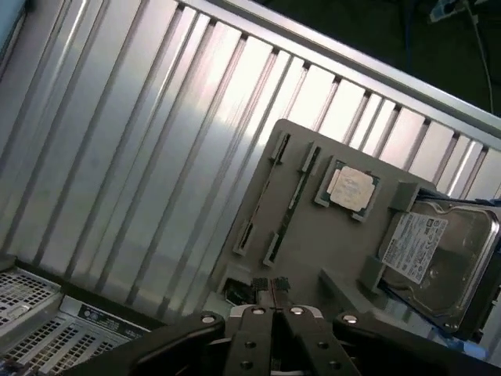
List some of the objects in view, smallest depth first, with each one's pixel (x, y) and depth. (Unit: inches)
silver hard drive: [437, 256]; 10.3 in
gray perforated metal case: [45, 330]; 12.1 in
computer processor chip: [351, 189]; 13.6 in

